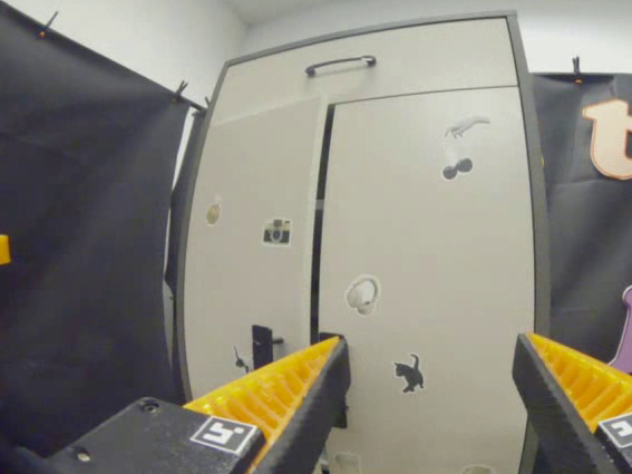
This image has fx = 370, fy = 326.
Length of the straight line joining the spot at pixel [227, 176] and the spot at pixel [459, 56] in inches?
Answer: Roughly 15.3in
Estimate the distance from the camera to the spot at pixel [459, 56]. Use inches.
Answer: Roughly 15.6in
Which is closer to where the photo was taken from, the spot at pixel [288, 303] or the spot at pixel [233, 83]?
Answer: The spot at pixel [288, 303]
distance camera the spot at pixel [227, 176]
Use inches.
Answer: Roughly 20.5in
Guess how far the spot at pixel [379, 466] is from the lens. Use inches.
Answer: Roughly 13.8in
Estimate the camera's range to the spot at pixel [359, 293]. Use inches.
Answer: Roughly 15.3in
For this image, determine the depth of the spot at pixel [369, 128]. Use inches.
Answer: Roughly 16.8in
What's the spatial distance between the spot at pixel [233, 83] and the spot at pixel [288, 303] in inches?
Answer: Roughly 17.6in
